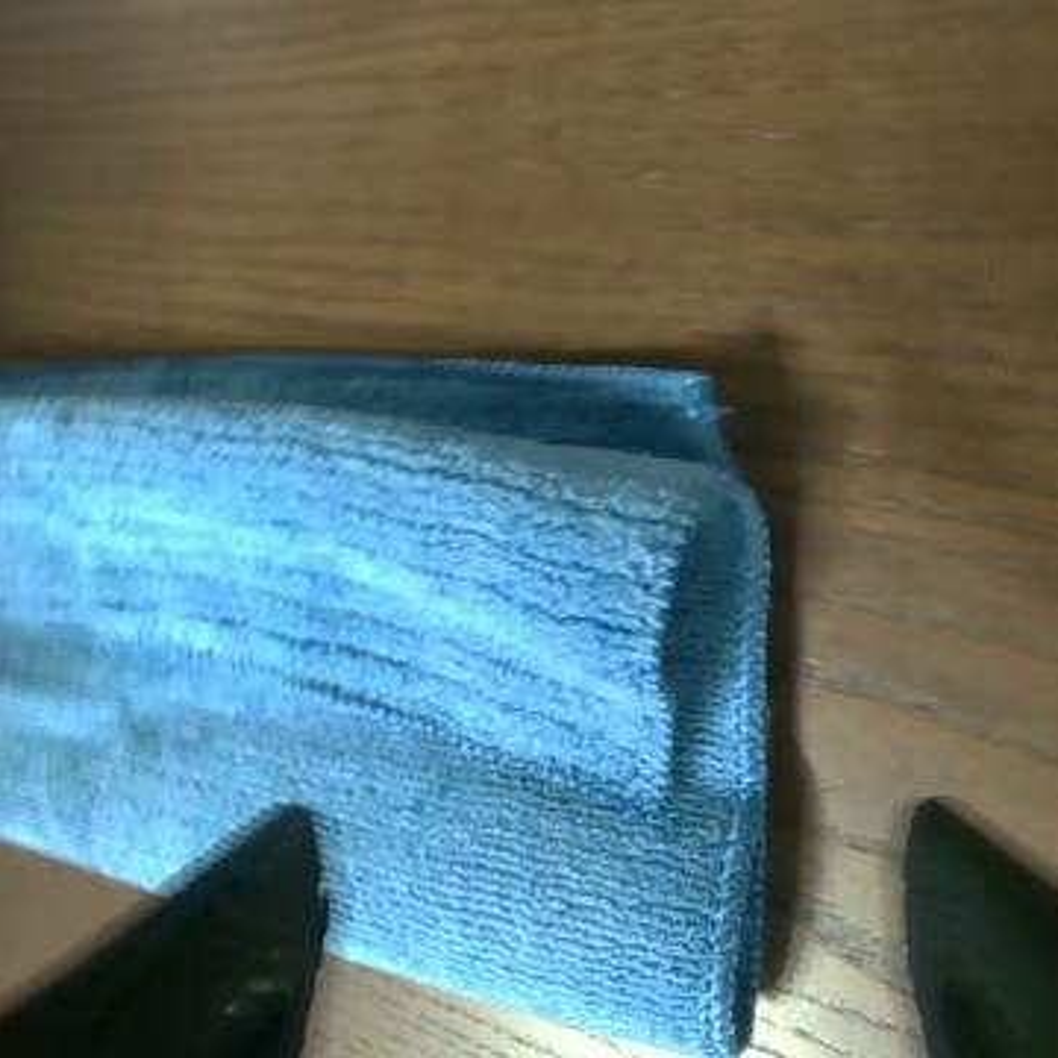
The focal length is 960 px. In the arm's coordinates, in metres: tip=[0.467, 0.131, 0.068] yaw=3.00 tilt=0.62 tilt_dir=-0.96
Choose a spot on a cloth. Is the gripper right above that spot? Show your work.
Cloth: pixel (351, 586)
Where the gripper would land: (797, 732)
Error right in the image: about -0.080 m
Error up in the image: about 0.024 m
Image right, in the arm's axes = (cos(yaw), sin(yaw)) = (cos(3.00), sin(3.00)) = (-0.990, 0.141)
Image up, in the arm's axes = (-sin(yaw), cos(yaw)) = (-0.141, -0.990)
Move = error right * image right + error up * image up = -0.080 * (-0.990, 0.141) + 0.024 * (-0.141, -0.990) = (0.076, -0.035) m
New position = tip + move = (0.467, 0.131) + (0.076, -0.035) = (0.543, 0.096) m
Distance to move = sqrt(0.076^2 + (-0.035)^2) = 0.084 m
Lined up (within 0.02 m)? 0.084 >= 0.02, so no
